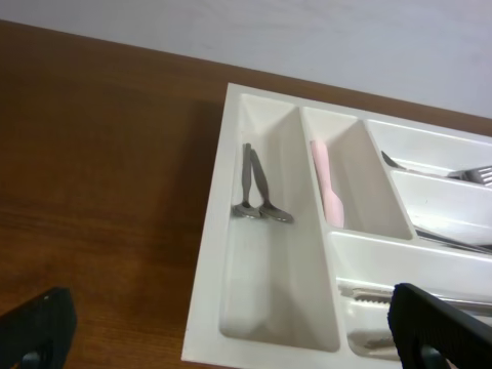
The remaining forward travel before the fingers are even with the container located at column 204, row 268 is 9.6 cm.
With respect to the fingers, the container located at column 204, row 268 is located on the left.
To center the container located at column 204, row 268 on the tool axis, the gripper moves 1.9 cm left and 6.8 cm down.
